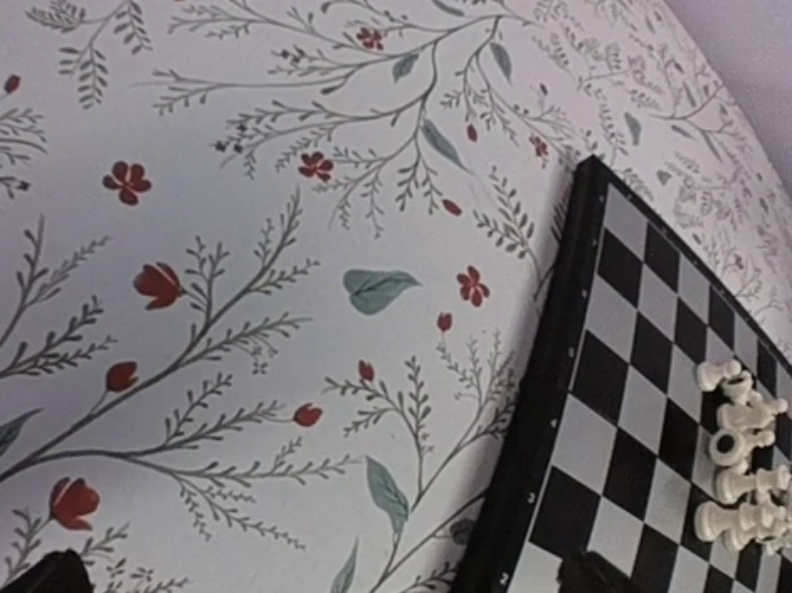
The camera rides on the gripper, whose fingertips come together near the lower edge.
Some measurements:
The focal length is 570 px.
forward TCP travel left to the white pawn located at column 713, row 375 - 15 cm.
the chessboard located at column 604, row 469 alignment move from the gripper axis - Right 12 cm; down 7 cm.
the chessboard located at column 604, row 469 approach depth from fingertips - 10 cm.
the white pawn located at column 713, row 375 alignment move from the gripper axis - Right 21 cm; down 6 cm.
